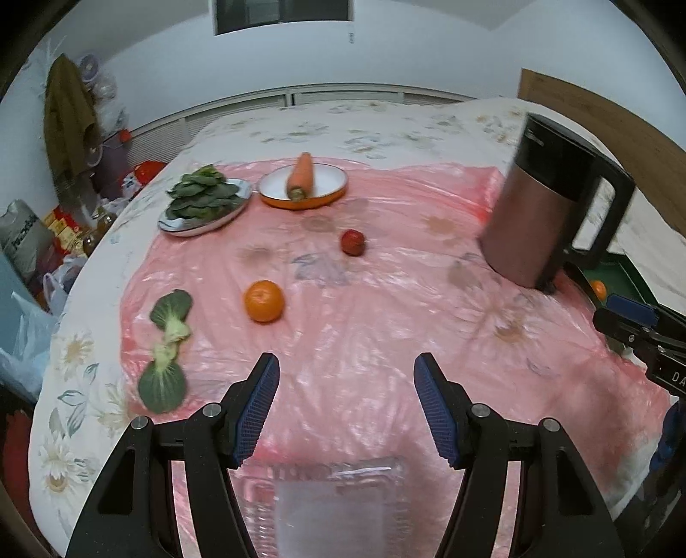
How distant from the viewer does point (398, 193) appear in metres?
0.458

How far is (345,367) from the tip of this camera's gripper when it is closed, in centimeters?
12.0

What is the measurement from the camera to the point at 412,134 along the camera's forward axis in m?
0.755

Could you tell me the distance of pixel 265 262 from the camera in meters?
0.332

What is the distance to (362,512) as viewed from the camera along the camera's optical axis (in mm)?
151

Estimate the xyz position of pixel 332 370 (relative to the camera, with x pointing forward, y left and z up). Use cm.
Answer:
(24.2, 1.2, -7.7)

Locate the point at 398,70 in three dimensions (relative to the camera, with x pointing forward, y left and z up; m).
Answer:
(1.390, -0.390, 1.587)

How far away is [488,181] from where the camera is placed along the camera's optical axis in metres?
0.427

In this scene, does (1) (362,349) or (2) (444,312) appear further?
(2) (444,312)

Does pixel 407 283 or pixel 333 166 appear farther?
pixel 333 166

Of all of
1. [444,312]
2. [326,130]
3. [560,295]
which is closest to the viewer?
[444,312]

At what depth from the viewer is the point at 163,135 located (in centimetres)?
137.6

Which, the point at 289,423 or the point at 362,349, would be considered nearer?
the point at 289,423

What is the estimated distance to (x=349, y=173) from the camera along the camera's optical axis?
514 millimetres

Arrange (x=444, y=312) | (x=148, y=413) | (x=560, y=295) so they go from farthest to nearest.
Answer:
(x=560, y=295) → (x=444, y=312) → (x=148, y=413)

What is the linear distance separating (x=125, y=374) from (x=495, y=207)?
0.545 meters

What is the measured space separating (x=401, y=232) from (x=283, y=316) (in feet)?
0.702

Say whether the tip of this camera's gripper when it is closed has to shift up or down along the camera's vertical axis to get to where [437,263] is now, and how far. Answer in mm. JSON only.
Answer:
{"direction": "up", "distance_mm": 70}

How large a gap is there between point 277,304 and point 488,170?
1.526 feet

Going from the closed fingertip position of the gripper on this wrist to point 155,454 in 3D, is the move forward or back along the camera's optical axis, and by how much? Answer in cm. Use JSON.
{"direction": "back", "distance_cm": 7.9}

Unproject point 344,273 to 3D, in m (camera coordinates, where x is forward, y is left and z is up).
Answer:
(0.324, 0.001, 0.020)

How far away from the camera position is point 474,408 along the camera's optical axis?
0.242ft

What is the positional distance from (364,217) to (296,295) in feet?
0.594

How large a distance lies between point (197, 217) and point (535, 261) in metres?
0.553

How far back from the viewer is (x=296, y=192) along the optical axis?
1.321 ft

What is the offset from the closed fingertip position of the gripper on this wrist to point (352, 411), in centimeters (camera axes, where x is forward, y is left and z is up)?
(8.3, -0.7, -7.2)

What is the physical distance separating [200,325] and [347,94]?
1.922 meters
